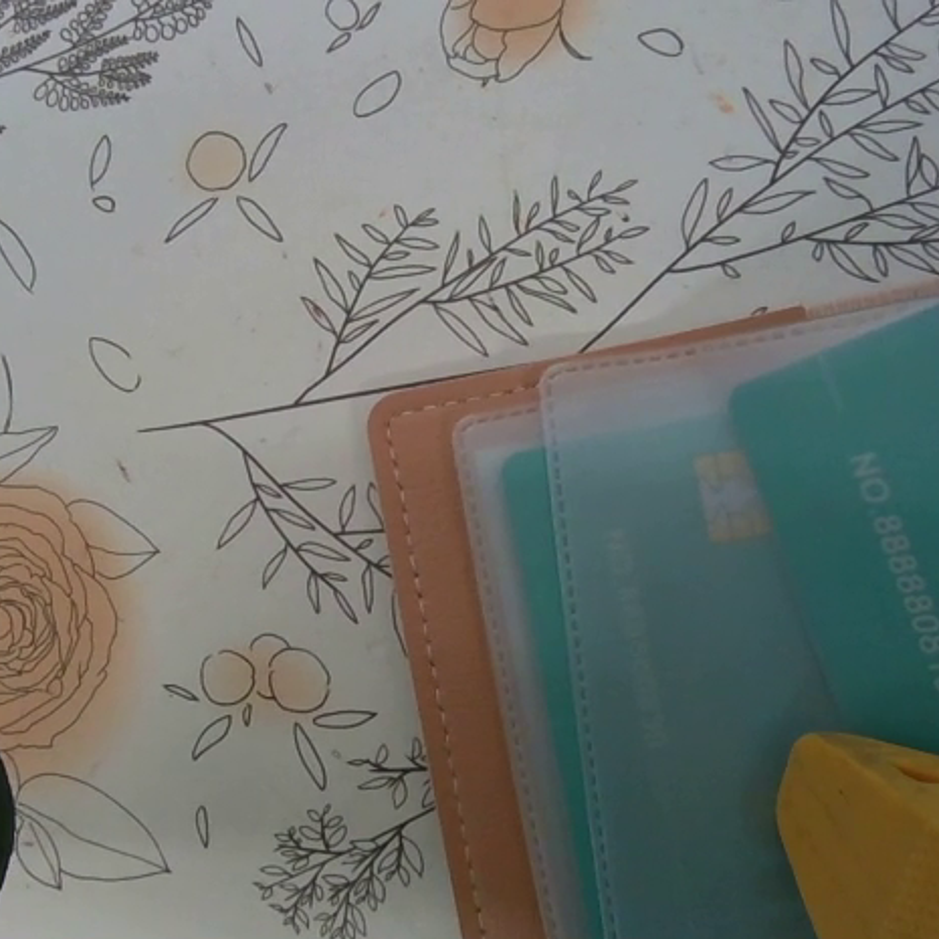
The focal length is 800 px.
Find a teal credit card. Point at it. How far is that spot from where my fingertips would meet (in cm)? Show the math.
Where the fingertips would meet: at (393, 781), depth ≈ 9.3 cm
Teal credit card: at (697, 675), depth ≈ 9.7 cm
Forward = object depth − fingertip depth = 9.7 − 9.3 = 0.4 cm
Right of the fingertips ≈ 3.7 cm
Down from the fingertips ≈ -1.2 cm
Total distance = √(forward² + right² + down²) = √(0.4² + 3.7² + (-1.2)²) = 3.9 cm
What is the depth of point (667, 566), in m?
0.099
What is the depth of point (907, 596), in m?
0.087
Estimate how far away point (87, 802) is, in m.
0.118
